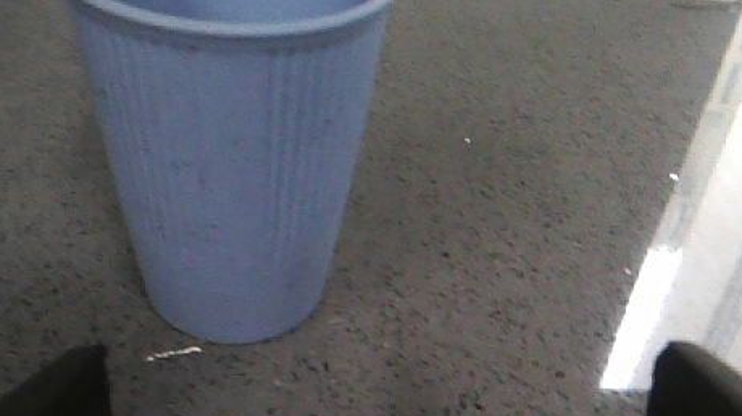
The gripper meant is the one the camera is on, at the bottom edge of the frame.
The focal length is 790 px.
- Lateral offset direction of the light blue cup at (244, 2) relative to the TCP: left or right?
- Should be left.
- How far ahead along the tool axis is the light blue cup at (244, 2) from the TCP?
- 142 mm from the fingertips.
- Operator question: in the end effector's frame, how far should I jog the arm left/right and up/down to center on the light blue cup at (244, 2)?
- Move 43 mm left and 39 mm up.
